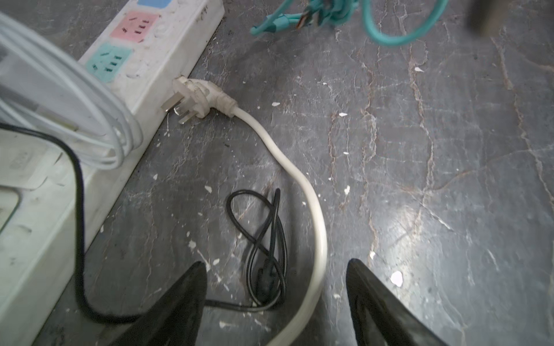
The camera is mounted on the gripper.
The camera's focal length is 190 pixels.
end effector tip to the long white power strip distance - 201mm.
